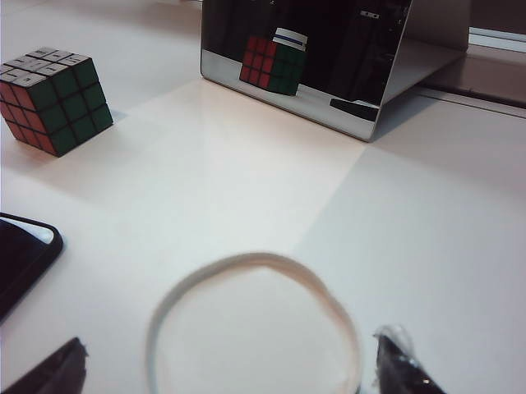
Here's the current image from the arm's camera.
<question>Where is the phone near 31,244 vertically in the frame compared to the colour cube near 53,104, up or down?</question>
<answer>Down</answer>
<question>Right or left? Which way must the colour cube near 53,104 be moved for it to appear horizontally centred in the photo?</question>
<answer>Right</answer>
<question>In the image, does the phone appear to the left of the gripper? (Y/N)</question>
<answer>Y</answer>
